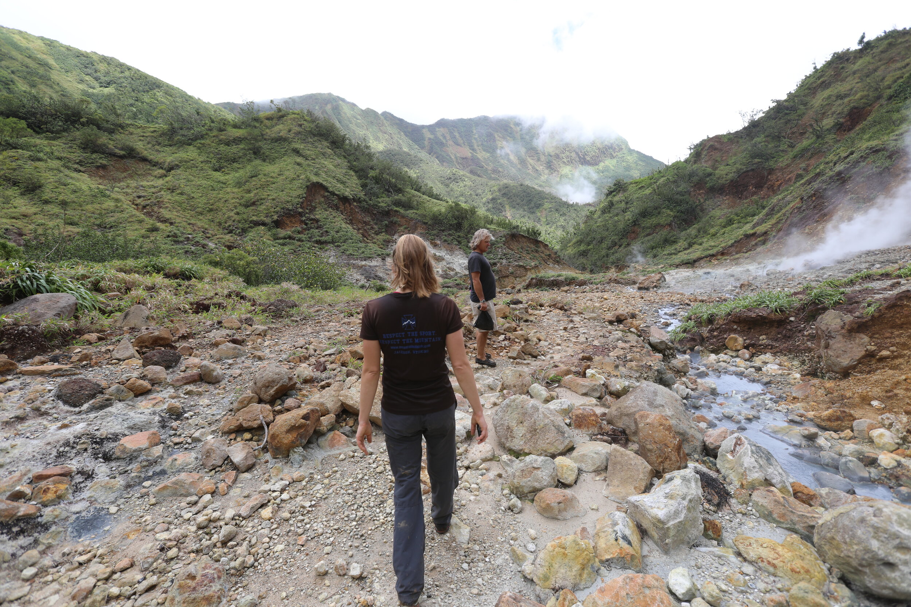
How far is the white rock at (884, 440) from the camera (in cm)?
277.7
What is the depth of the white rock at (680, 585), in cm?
164.6
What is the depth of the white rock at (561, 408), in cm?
338.1
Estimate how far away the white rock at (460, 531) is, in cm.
212.7
